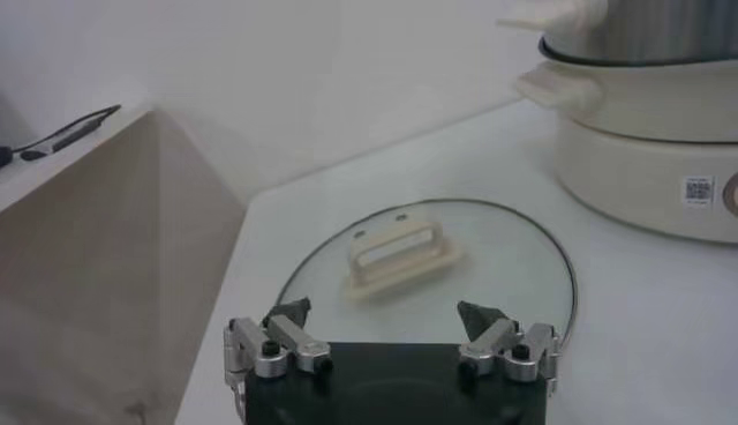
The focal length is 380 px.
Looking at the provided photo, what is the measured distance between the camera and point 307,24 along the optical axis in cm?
55.3

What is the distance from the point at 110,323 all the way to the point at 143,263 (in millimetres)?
191

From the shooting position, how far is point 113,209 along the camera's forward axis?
0.672 m

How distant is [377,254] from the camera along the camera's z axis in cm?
33.6

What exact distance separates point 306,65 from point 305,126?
0.316 feet

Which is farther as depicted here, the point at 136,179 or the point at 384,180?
the point at 136,179

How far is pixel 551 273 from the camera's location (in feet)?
1.049

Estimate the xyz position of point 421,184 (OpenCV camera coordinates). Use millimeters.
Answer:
(68, -40, 511)

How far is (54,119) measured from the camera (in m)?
0.587

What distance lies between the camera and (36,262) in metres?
0.711

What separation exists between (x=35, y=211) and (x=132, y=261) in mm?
174

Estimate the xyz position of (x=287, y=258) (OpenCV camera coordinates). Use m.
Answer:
(-0.103, 0.054, 0.470)

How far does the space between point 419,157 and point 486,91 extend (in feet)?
0.566

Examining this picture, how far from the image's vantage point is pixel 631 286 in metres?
0.288

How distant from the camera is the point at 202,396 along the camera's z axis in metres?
0.331

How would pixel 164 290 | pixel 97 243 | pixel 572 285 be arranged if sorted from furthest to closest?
1. pixel 164 290
2. pixel 97 243
3. pixel 572 285

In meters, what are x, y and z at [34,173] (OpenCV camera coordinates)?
(-0.311, -0.037, 0.347)

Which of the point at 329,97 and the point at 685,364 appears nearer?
the point at 685,364

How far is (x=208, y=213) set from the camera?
27.30 inches

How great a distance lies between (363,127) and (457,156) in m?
0.177

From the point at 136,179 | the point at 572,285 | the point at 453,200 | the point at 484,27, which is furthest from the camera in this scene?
the point at 136,179

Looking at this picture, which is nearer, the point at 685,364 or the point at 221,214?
the point at 685,364

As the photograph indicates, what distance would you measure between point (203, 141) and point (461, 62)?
43.9cm
